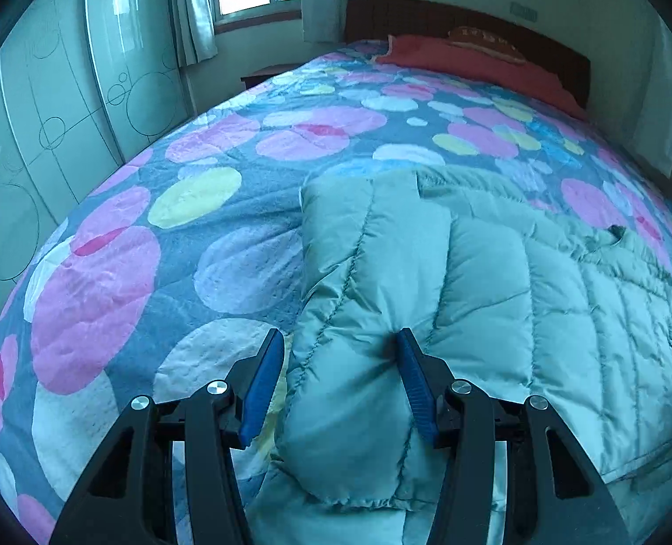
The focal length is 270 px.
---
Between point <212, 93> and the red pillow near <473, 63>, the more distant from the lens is point <212, 93>.
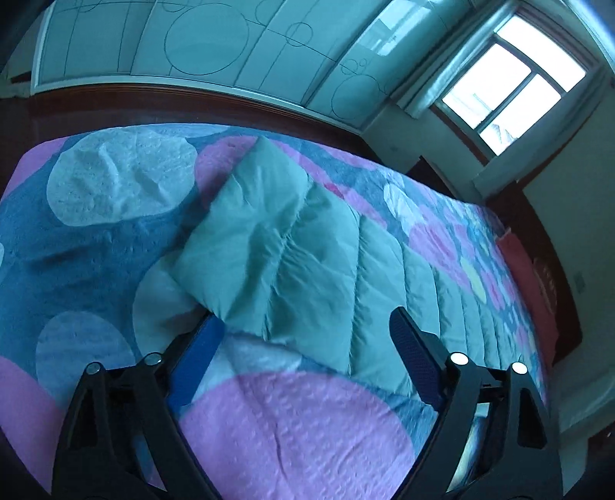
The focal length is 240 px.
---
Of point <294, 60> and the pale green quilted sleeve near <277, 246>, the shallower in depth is the pale green quilted sleeve near <277, 246>.
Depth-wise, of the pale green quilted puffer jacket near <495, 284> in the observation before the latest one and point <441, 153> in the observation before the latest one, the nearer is the pale green quilted puffer jacket near <495, 284> in the observation before the latest one.
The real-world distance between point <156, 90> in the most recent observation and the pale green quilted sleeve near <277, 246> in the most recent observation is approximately 1593 mm.
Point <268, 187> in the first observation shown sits 231 mm from the camera.
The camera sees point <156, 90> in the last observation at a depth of 993 mm.
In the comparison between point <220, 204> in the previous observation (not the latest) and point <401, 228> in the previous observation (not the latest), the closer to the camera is point <401, 228> in the previous observation (not the latest).
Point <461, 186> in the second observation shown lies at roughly 1595 mm from the camera.
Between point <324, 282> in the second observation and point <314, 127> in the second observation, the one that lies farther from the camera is point <314, 127> in the second observation.
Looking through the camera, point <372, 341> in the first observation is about 108 mm away.
